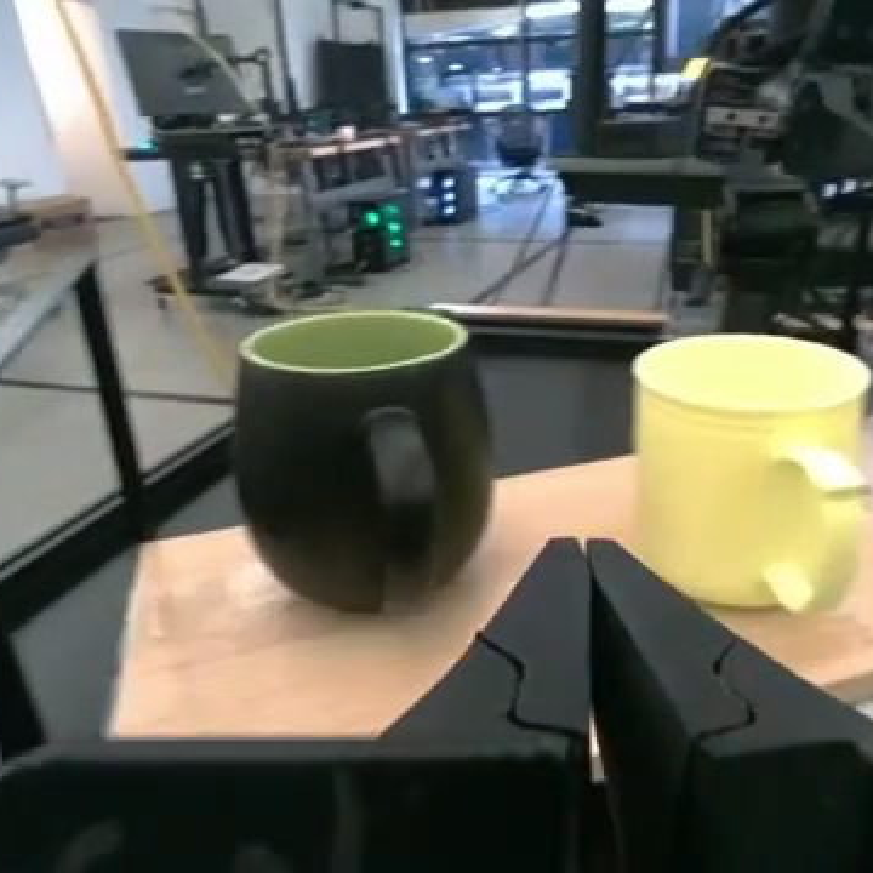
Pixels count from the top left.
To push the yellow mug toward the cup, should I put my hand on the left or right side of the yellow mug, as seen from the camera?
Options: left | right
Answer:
right
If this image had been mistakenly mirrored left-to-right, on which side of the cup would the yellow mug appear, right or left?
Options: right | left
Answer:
left
